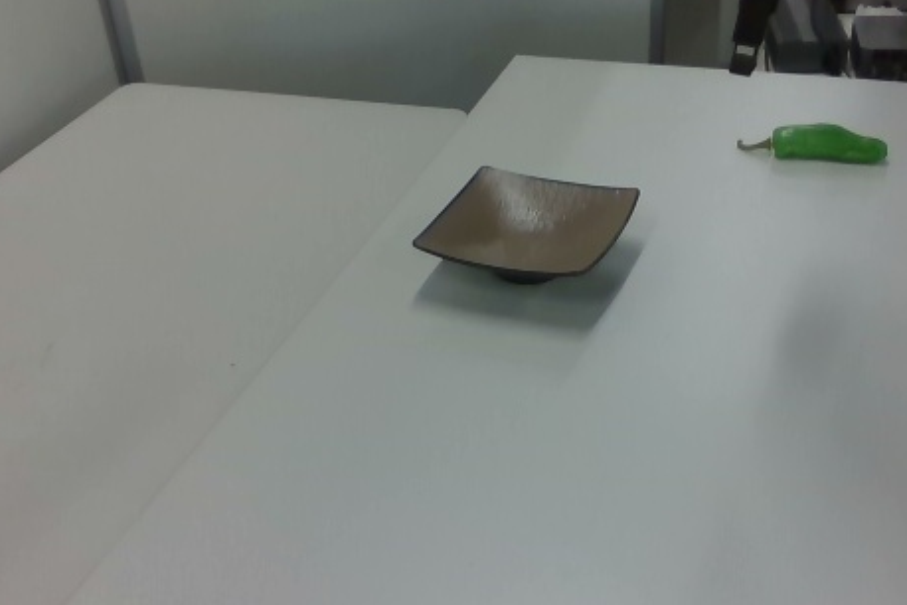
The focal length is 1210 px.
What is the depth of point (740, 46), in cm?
113.7
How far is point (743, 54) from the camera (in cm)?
114.1
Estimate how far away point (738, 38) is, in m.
1.113
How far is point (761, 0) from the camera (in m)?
1.091
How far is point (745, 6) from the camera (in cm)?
109.3
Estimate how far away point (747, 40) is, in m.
1.111
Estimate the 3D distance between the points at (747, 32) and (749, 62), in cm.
4.3
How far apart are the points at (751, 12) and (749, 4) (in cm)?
0.8
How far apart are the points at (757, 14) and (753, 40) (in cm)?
2.5
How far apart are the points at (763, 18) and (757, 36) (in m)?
0.017
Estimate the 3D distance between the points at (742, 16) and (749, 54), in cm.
4.9
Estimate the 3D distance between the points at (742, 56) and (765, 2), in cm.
6.7
